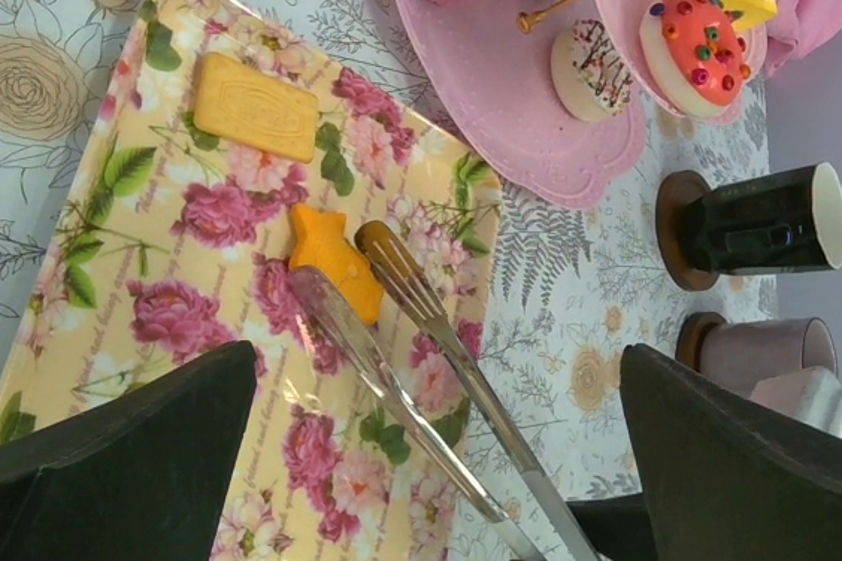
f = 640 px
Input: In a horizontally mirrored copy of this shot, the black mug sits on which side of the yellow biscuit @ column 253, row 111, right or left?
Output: left
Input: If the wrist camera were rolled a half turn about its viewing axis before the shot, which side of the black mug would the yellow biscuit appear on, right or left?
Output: right
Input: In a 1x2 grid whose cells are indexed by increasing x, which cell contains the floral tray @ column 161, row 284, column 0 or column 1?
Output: column 0
